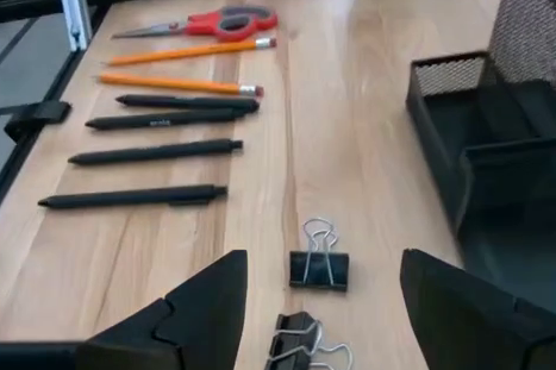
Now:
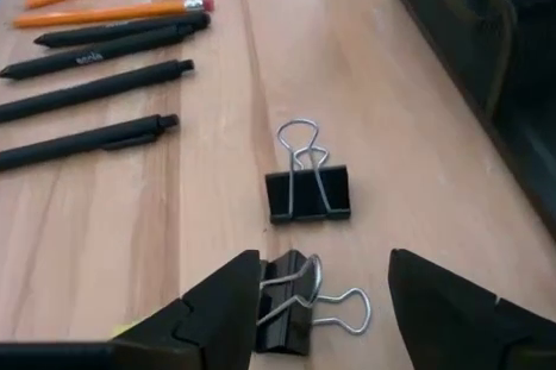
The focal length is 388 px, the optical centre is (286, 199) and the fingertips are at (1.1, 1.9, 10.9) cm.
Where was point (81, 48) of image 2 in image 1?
[154, 113]
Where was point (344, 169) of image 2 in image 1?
[347, 256]
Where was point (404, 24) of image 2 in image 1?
[409, 138]
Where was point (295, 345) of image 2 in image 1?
out of view
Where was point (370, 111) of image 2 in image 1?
[373, 209]
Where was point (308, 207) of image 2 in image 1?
[318, 279]
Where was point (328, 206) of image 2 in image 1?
[331, 281]
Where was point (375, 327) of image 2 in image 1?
out of view
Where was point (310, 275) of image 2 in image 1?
[313, 333]
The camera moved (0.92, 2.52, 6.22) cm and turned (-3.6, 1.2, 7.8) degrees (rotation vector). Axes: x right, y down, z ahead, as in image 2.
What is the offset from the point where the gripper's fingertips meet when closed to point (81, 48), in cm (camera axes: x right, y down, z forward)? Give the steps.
Match in image 1: (154, 113)
Lens distortion: small
With the camera's turn undone = (154, 113) rotated by (3.6, -1.2, -7.8) degrees = (130, 106)
Shift in y = 106 - 48 = 58 px
Pixels from centre = 106 - 199 = -93 px
Depth = (focal length * move down - pixels from centre * move ahead) / shift = (388 * 2.52 - (-93) * 6.22) / 58 = (977.76 - (-578.46)) / 58 = 1556.22 / 58 = 26.8 cm
Right of the camera: about -14.3 cm
Down from the camera: about -10.6 cm
From the fingertips = (right, down, depth) - fingertips = (-14.3, -10.6, 26.8) - (1.1, 1.9, 10.9) = (-15.4, -12.5, 15.9) cm
If I closed now, would that point be between the fingertips? no
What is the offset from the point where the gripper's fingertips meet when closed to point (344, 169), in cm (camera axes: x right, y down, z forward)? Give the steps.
Match in image 1: (347, 256)
Lens distortion: small
With the camera's turn undone = (347, 256) rotated by (3.6, -1.2, -7.8) degrees = (344, 223)
Shift in y = 223 - 169 = 54 px
Pixels from centre = 223 - 199 = 24 px
Depth = (focal length * move down - pixels from centre * move ahead) / shift = (388 * 2.52 - 24 * 6.22) / 54 = (977.76 - 149.28) / 54 = 828.48 / 54 = 15.3 cm
Right of the camera = (x - centre x) * depth / focal length = (344 - 286) * 15.3 / 388 = 2.3 cm
Down from the camera = (y - centre y) * depth / focal length = (169 - 199) * 15.3 / 388 = -1.2 cm
From the fingertips = (right, down, depth) - fingertips = (2.3, -1.2, 15.3) - (1.1, 1.9, 10.9) = (1.2, -3.1, 4.4) cm
If I closed now, would that point be between the fingertips? no
